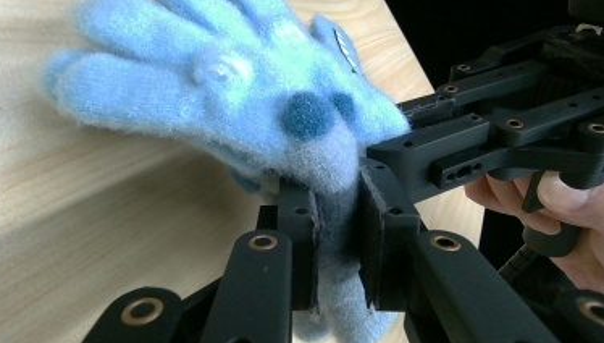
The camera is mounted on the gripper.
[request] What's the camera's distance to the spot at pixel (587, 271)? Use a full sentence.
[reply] From the look of it, the spot at pixel (587, 271) is 6.8 in from the camera.
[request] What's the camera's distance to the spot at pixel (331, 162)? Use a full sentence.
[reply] From the look of it, the spot at pixel (331, 162) is 3.4 in from the camera.
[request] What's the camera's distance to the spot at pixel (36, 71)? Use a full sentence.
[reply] From the look of it, the spot at pixel (36, 71) is 4.3 in from the camera.
